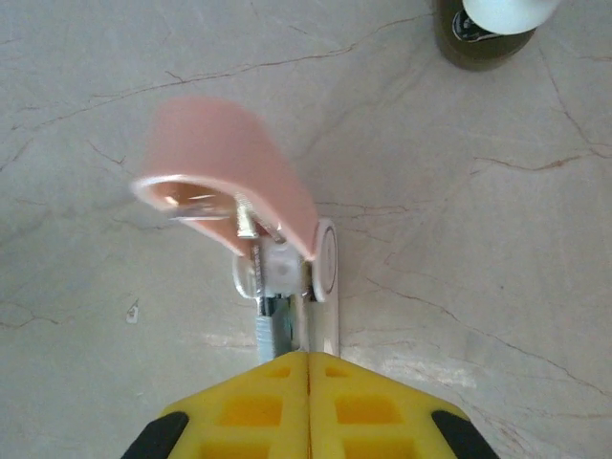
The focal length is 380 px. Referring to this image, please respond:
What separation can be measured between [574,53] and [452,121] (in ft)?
0.124

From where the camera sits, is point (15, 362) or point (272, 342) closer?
point (272, 342)

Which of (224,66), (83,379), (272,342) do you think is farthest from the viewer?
(83,379)

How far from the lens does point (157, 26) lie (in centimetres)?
13.3

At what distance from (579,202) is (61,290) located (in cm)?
19.4

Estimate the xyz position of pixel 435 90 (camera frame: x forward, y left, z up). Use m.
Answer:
(0.118, -0.042, 0.044)

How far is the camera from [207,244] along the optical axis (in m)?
0.141

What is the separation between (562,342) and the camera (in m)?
0.120

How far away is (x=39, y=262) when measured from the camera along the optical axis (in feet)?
0.515

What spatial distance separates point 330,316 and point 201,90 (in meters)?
0.092

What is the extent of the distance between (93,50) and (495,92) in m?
0.142

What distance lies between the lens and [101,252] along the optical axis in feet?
0.493

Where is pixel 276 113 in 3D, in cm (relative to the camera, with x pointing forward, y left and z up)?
(12.9, 0.8, 4.0)

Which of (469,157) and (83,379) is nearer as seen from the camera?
(469,157)

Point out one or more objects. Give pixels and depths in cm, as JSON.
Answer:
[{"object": "small pink oblong mini stapler", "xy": [229, 172], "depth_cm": 7.0}]

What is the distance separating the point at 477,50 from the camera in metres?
0.107

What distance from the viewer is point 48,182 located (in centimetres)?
15.1

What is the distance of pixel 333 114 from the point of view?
4.92 inches
